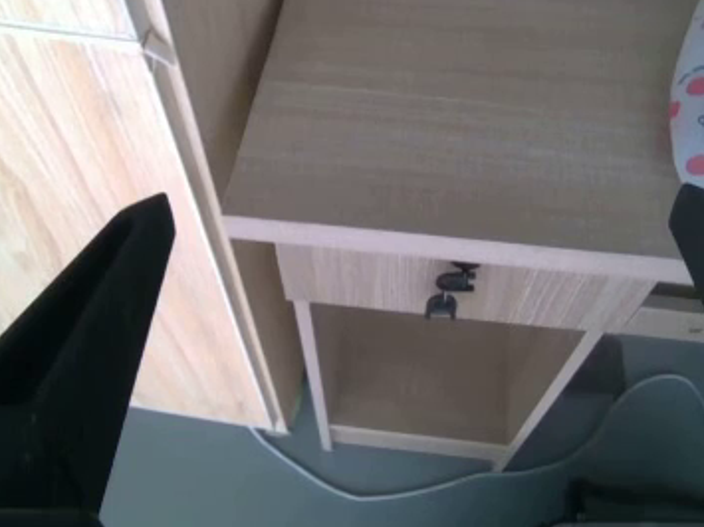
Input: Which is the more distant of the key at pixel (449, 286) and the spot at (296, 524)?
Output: the spot at (296, 524)
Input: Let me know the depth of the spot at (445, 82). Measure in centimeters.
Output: 52.8 centimeters
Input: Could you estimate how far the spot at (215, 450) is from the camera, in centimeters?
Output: 109.5 centimeters
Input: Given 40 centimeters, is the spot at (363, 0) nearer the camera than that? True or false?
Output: false
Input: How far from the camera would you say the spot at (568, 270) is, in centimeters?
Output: 46.1 centimeters
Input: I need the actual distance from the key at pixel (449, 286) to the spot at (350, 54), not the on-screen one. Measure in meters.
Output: 0.213 meters
